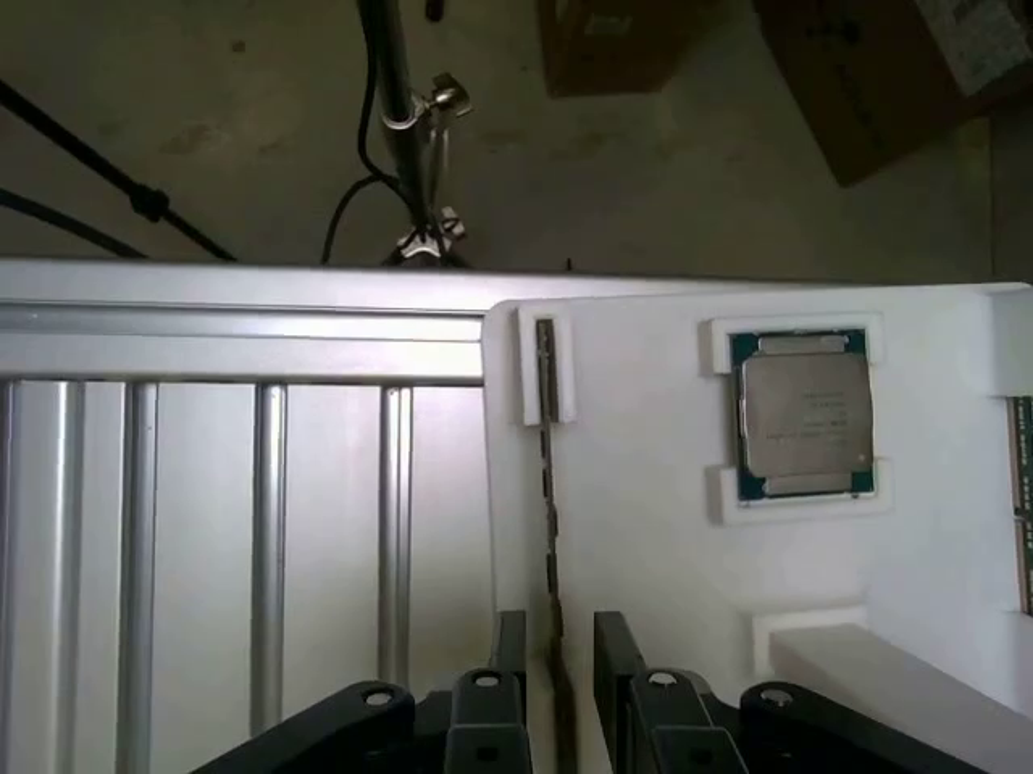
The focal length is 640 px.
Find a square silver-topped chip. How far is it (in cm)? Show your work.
Location: (804, 410)
Edge pixels: (806, 353), (806, 489)
Span in the image = 489 - 353 = 136 px
Actual span: about 4.2 cm
Distance from the camera = focal length * actual span / span in the image = 640 * 4.2 / 136 = 19.8 cm
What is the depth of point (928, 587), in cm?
21.1
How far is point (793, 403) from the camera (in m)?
0.195
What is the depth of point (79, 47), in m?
1.010
